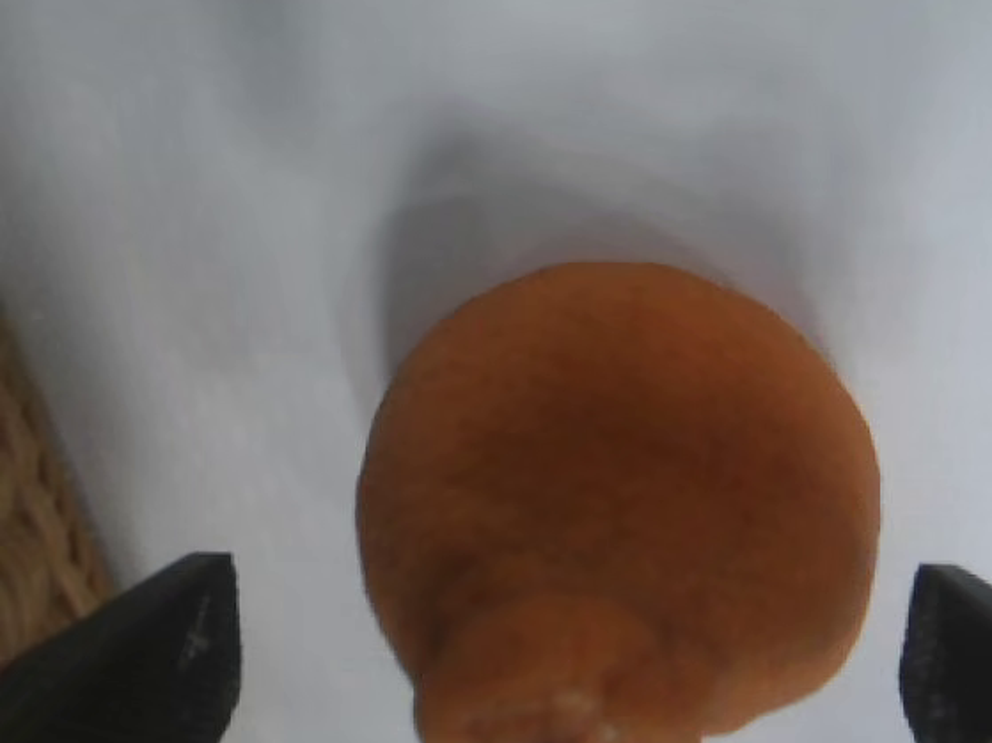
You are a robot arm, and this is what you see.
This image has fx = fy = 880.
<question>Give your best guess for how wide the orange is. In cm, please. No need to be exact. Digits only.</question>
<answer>8</answer>
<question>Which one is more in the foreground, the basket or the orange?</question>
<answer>orange</answer>
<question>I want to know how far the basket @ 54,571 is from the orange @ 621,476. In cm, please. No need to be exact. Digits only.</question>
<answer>13</answer>
